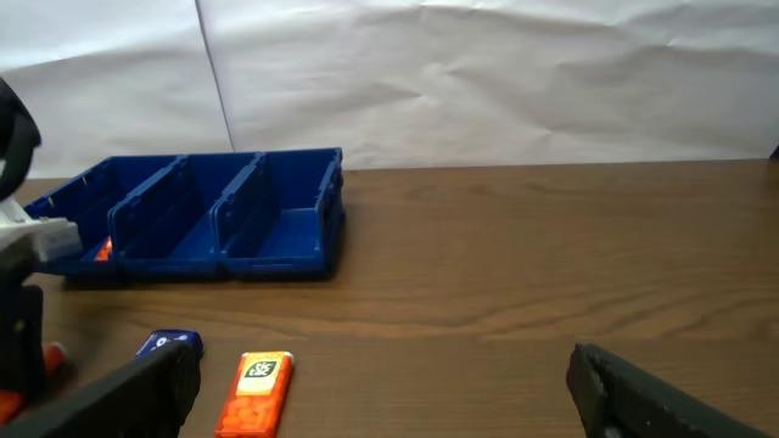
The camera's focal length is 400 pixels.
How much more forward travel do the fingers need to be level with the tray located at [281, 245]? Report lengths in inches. Around 11.5 inches
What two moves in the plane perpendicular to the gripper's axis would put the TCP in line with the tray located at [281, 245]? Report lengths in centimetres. Left by 12.0 centimetres / down by 15.2 centimetres
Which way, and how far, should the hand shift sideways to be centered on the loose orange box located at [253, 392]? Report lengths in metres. Left by 0.094 metres
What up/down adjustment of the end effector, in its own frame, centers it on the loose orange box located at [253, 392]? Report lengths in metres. Down by 0.157 metres
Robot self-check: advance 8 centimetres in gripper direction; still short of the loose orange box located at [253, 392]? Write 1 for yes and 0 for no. 1
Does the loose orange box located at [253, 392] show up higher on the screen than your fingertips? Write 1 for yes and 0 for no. 0
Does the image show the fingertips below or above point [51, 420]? Above
